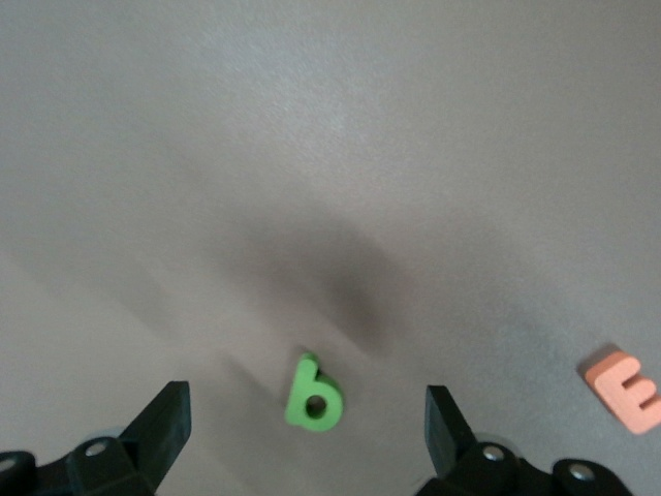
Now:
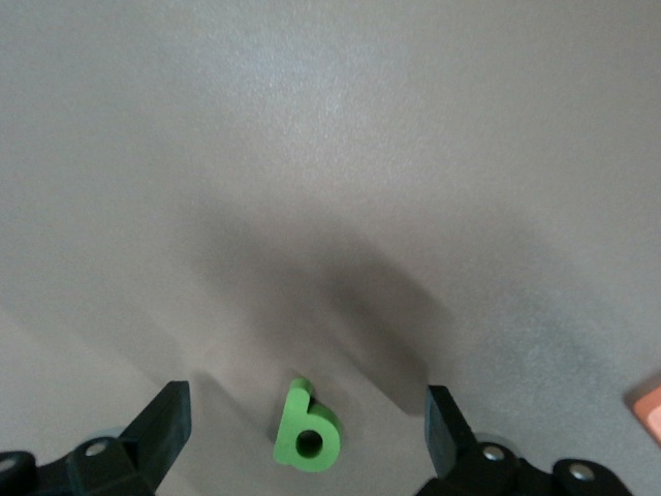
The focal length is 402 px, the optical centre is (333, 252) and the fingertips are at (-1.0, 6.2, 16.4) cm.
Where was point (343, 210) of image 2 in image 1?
[345, 211]
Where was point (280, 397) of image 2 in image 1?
[290, 367]
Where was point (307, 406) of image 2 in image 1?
[314, 375]
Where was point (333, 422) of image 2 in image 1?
[336, 388]
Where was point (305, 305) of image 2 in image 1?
[312, 291]
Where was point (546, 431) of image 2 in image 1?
[514, 396]
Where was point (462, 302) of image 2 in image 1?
[443, 287]
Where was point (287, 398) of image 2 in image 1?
[297, 369]
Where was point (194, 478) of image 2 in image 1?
[212, 443]
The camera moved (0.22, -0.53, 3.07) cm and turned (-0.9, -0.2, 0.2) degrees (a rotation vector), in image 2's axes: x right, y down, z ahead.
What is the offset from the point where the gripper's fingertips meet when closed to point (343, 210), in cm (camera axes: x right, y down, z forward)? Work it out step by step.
Match in image 1: (345, 211)
Lens distortion: small
With the camera's turn undone = (345, 211) rotated by (0.9, 0.2, -0.2) degrees = (346, 205)
Parallax in y = 205 − 210 = -5 px, too small to triangulate
Estimated depth ≈ 14.6 cm
Right of the camera = (x − centre x) × depth / focal length = (343 − 333) × 14.6 / 402 = 0.4 cm
Down from the camera = (y − centre y) × depth / focal length = (210 − 252) × 14.6 / 402 = -1.5 cm
Offset = (right, down, depth) − fingertips = (0.4, -1.5, 14.6) − (-1.0, 6.2, 16.4) = (1.4, -7.7, -1.8) cm
Between the fingers? no
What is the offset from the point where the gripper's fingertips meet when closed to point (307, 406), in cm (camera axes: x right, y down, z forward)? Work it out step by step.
Match in image 1: (314, 375)
Lens distortion: small
With the camera's turn undone = (314, 375) rotated by (0.9, 0.2, -0.2) degrees = (316, 368)
Parallax in y = 368 − 406 = -38 px
Pixels from centre = 368 − 252 = 116 px
Depth = (focal length × move down − pixels from centre × move ahead) / parallax = (402 × (-0.53) − 116 × 3.07) / (-38) = (-213.06 − 356.12) / (-38) = -569.18 / (-38) = 15.0 cm
Right of the camera = (x − centre x) × depth / focal length = (307 − 333) × 15.0 / 402 = -1.0 cm
Down from the camera = (y − centre y) × depth / focal length = (406 − 252) × 15.0 / 402 = 5.7 cm
Offset = (right, down, depth) − fingertips = (-1.0, 5.7, 15.0) − (-1.0, 6.2, 16.4) = (0.0, -0.5, -1.4) cm
Between the fingers? yes
